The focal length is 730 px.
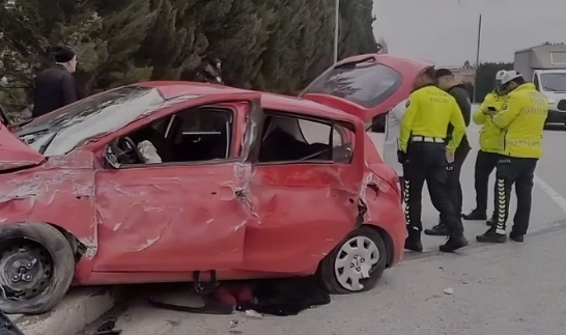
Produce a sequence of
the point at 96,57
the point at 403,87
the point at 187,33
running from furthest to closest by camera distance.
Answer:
the point at 187,33
the point at 96,57
the point at 403,87

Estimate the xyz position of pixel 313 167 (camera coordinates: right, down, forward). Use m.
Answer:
(0.23, 0.00, 5.51)

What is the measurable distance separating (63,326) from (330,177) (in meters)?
2.20

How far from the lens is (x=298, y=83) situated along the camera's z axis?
22490 mm

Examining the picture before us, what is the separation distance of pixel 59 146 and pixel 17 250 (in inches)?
29.1

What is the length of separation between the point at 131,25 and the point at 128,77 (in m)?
0.78

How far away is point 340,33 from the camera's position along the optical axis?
104 feet

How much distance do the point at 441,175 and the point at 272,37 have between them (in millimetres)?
12367

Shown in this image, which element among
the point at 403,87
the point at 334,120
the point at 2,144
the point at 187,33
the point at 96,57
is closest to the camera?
the point at 2,144

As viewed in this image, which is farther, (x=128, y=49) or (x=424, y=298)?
(x=128, y=49)

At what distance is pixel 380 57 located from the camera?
760 centimetres

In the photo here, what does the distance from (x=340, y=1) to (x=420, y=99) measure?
27.2 metres

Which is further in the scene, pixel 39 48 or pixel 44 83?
pixel 39 48

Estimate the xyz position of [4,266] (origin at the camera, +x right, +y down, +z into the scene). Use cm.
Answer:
(-177, 63, 459)

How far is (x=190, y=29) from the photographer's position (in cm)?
1321

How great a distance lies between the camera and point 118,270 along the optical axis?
4.82m

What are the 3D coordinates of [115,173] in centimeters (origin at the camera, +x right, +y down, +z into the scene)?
(-110, 4, 479)

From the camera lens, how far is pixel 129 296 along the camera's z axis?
544 cm

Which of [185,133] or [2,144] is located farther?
[185,133]

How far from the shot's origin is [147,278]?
496 centimetres

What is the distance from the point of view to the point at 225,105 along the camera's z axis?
5.28 meters

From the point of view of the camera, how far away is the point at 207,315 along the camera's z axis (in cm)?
514

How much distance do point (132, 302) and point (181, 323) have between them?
1.90 feet
